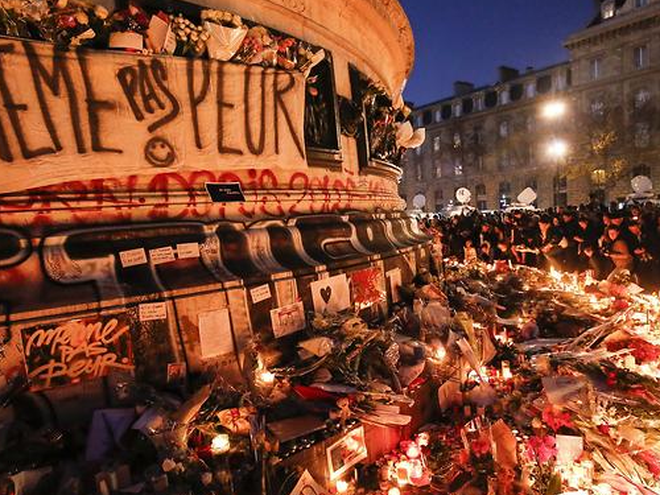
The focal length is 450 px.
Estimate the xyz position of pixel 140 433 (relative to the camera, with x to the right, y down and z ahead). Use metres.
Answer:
(-1.38, 1.36, 3.31)

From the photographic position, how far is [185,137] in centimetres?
455

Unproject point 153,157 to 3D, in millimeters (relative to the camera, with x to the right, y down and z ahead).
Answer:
(-1690, -864, 4353)

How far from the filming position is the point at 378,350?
453 centimetres

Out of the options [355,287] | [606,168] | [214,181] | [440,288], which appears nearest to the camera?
[214,181]

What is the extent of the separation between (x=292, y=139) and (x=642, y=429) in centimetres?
468

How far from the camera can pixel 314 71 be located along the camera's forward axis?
627 centimetres

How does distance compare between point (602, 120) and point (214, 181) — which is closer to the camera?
point (214, 181)

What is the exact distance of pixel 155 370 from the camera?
3963 mm

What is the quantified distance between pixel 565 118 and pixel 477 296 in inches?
1809

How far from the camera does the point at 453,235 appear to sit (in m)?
16.5

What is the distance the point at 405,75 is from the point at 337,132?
6.80 metres

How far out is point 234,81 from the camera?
480cm

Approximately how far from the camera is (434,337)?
5.24m

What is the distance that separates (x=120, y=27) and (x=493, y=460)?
5.10 metres

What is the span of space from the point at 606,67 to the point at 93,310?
168 feet

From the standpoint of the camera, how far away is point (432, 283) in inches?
292

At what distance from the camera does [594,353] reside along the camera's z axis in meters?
5.37

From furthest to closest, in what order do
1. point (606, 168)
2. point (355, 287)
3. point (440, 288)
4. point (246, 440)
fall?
point (606, 168), point (440, 288), point (355, 287), point (246, 440)

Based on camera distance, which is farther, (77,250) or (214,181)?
(214,181)

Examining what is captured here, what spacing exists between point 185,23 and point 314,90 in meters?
1.93

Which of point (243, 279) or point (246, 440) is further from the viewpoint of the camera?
point (243, 279)

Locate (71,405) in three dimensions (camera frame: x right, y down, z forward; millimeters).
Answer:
(-2060, 1269, 3647)
